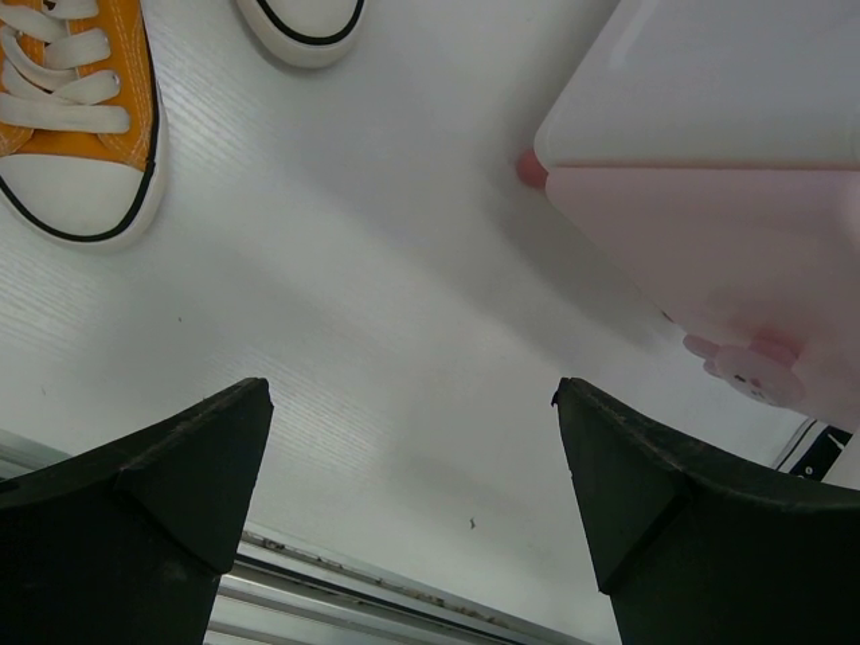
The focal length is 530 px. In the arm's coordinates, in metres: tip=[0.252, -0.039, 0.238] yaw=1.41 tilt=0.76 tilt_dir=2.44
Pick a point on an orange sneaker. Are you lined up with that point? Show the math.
Orange sneaker: at (82, 114)
Spot straight below the gripper: (272, 274)
Offset right in the picture: about -0.088 m
Offset up in the picture: about 0.089 m
Picture right, in the arm's axes = (cos(yaw), sin(yaw)) = (cos(1.41), sin(1.41)) = (0.160, 0.987)
Picture up, in the arm's axes = (-sin(yaw), cos(yaw)) = (-0.987, 0.160)
Move = offset right * picture right + offset up * picture up = -0.088 * (0.160, 0.987) + 0.089 * (-0.987, 0.160) = (-0.102, -0.073) m
Goal = tip + move = (0.252, -0.039) + (-0.102, -0.073) = (0.150, -0.112) m
Length of the move = sqrt((-0.102)^2 + (-0.073)^2) = 0.125 m
Lined up (within 0.02 m)? 0.125 >= 0.02, so no
